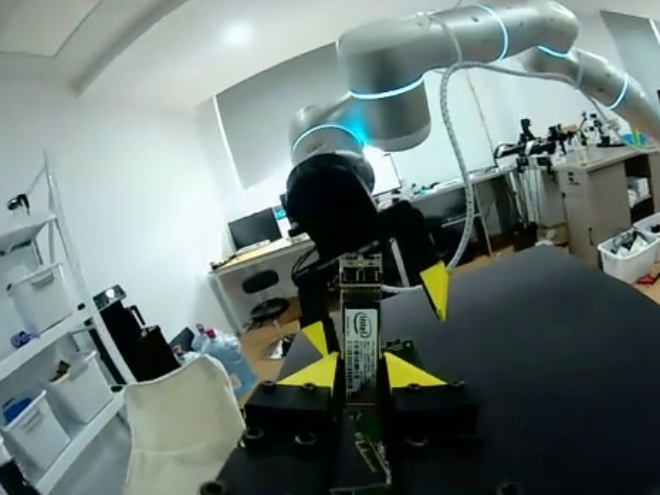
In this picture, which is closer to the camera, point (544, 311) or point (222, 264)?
point (544, 311)

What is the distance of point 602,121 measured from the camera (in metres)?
1.74

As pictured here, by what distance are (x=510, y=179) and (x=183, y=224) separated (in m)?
3.08

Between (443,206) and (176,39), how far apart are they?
2.80m

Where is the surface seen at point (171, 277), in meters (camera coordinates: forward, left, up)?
(2.292, 1.365, -0.254)

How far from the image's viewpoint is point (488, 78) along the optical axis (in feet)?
7.94

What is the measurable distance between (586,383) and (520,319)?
0.651ft

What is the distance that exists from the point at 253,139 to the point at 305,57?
3.562 ft

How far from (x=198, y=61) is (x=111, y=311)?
2189mm

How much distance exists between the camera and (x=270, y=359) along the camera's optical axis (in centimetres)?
221.0

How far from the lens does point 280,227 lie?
10.692ft

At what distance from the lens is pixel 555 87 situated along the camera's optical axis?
2214 mm

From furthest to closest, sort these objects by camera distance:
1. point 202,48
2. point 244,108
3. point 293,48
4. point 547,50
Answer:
point 244,108 → point 293,48 → point 202,48 → point 547,50

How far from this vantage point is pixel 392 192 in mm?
2821

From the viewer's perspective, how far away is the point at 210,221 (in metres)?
3.07

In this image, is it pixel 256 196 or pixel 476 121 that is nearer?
pixel 476 121

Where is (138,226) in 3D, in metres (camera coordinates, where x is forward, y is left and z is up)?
(2.076, 1.573, 0.165)

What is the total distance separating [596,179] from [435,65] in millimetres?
1819

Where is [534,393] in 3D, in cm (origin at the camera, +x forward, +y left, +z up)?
(27.5, -24.9, -18.6)

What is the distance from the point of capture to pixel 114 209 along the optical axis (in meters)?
1.86

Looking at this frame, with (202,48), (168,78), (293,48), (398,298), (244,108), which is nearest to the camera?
(398,298)

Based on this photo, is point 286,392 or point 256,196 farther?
point 256,196

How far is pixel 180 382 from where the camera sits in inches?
38.38
